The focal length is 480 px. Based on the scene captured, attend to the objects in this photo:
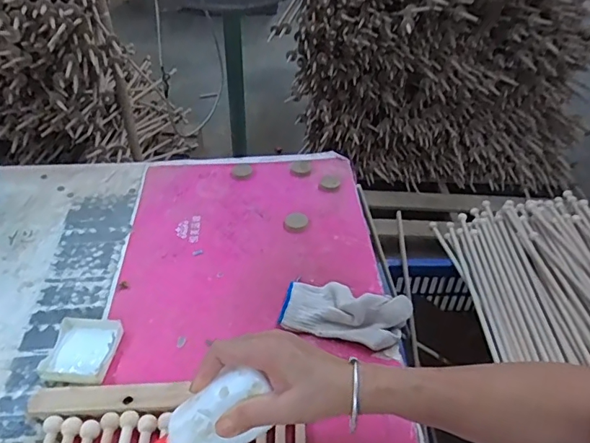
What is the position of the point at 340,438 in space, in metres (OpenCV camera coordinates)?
(0.046, 0.217, 0.482)

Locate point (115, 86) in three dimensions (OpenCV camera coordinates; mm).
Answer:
(-542, -409, 1453)

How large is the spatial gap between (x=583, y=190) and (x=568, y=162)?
0.167 metres

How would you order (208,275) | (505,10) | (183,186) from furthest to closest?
(505,10), (183,186), (208,275)

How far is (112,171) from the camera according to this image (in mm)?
822

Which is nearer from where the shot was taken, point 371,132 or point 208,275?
point 208,275

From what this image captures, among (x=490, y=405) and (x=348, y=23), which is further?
(x=348, y=23)

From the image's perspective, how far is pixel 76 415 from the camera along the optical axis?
1.606 feet

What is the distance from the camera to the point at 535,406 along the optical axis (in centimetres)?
38.3

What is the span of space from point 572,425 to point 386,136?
1.319m

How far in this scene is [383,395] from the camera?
39.2 cm

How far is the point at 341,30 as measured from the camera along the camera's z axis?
138.2 cm

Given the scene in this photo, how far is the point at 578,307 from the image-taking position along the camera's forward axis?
858mm

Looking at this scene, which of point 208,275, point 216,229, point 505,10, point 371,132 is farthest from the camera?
point 371,132

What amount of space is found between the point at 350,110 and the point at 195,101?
0.943 meters

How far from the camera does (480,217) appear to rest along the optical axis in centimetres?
105.2

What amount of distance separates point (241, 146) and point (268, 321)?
26.63 inches

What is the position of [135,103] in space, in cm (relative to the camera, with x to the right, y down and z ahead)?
(-56.3, -41.5, 169.1)

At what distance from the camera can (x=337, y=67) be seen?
146.7 centimetres

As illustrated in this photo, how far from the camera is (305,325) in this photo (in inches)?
22.73

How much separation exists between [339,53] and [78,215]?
969 mm

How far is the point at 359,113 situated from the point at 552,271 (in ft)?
2.938

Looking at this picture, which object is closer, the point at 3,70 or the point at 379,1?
the point at 3,70
